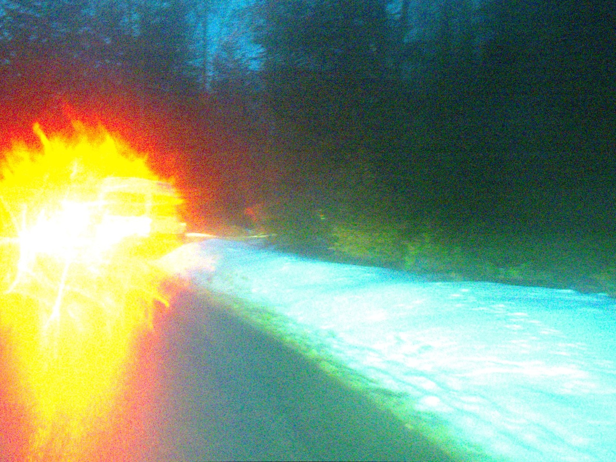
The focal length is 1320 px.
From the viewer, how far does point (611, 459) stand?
7758 mm

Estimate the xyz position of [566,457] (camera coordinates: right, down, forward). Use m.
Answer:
(1.55, 1.34, 7.91)

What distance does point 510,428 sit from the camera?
8.93 meters

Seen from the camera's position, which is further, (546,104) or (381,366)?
(546,104)

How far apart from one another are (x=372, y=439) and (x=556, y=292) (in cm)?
760

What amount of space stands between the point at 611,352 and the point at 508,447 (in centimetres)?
364

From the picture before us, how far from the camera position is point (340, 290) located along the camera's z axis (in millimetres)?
18105

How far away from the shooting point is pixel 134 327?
16.4 meters

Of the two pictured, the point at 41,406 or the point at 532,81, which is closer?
the point at 41,406

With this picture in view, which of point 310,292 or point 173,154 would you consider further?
point 173,154

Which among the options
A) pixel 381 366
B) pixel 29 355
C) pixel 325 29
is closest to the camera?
pixel 381 366

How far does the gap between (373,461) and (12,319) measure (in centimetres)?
1071

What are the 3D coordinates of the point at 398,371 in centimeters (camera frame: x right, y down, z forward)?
(82, 127, 1197)

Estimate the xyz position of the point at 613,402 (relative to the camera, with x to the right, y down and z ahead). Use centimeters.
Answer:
(226, 126, 978)

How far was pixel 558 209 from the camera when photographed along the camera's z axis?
19962mm

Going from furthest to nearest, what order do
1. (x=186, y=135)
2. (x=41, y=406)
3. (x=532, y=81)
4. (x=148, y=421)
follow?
1. (x=186, y=135)
2. (x=532, y=81)
3. (x=41, y=406)
4. (x=148, y=421)

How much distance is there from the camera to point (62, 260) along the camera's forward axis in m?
25.9

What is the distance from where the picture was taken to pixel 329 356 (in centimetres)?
1308

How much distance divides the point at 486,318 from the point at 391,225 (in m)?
12.6

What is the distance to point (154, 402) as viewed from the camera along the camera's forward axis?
33.3 feet

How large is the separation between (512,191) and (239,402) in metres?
10.8

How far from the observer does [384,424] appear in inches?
361

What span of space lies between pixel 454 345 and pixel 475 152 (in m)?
8.29
